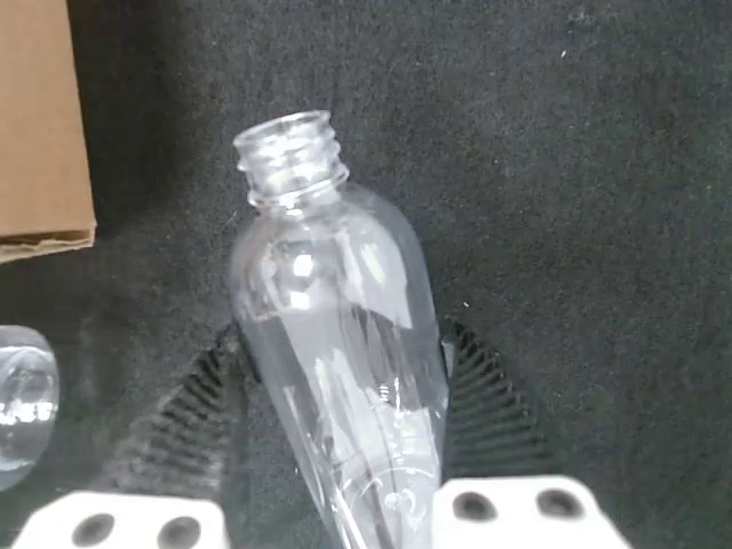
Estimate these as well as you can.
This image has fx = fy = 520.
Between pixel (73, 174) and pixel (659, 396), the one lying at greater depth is pixel (659, 396).
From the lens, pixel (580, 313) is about 15.8 cm away.
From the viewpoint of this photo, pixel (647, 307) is 15.8 cm away.
